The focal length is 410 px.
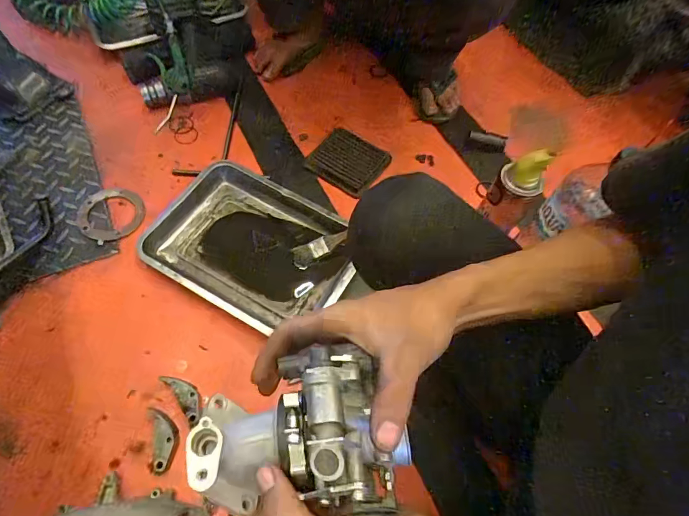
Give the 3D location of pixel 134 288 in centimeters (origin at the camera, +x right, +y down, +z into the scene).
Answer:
(-36.4, 5.3, 68.7)

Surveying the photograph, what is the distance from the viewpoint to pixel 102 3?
3.238 feet

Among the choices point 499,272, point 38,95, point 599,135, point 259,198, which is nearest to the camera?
point 499,272

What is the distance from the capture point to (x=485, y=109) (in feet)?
3.160

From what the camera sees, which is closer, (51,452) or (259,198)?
(51,452)

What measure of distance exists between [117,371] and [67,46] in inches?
32.12

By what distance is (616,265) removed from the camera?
349 mm

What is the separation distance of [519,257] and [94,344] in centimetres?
63.8

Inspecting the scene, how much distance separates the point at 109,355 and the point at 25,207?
356 mm

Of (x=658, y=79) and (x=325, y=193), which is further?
(x=658, y=79)

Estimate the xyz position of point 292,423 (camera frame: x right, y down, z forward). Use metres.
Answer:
(-0.030, 0.095, 0.236)

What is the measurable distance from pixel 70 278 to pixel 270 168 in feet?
1.355

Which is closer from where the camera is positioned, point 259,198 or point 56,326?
point 56,326

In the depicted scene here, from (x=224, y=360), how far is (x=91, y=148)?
0.553 m

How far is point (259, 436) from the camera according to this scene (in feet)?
0.830

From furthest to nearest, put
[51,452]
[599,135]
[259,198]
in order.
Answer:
1. [599,135]
2. [259,198]
3. [51,452]

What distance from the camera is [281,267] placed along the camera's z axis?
0.728 metres

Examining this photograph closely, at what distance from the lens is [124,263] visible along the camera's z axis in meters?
0.705

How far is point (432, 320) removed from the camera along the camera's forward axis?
282mm

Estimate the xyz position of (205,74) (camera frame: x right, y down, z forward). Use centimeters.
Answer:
(-30.5, -40.2, 88.3)

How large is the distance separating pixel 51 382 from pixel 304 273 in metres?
0.428

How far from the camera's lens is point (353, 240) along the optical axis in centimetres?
72.2

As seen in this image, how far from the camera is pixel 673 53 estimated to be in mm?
1060
